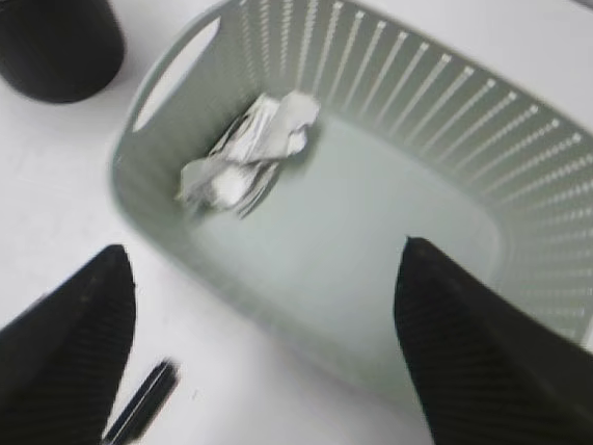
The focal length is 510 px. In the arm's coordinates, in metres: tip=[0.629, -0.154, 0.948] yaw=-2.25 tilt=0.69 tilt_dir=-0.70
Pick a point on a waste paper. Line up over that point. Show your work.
Waste paper: at (245, 154)
Spot straight below the gripper: (260, 299)
Offset right in the picture ≈ -0.007 m
Offset up in the picture ≈ 0.075 m
Picture right, in the arm's axes = (cos(yaw), sin(yaw)) = (cos(-2.25), sin(-2.25)) = (-0.628, -0.778)
Picture up, in the arm's axes = (-sin(yaw), cos(yaw)) = (0.778, -0.628)
Move = offset right × picture right + offset up × picture up = -0.007 × (-0.628, -0.778) + 0.075 × (0.778, -0.628) = (0.063, -0.042) m
Goal = tip + move = (0.629, -0.154) + (0.063, -0.042) = (0.692, -0.196) m
Length of the move = √(0.063² + (-0.042)²) = 0.076 m
Lined up already (within 0.02 m)? 0.076 ≥ 0.02, so no
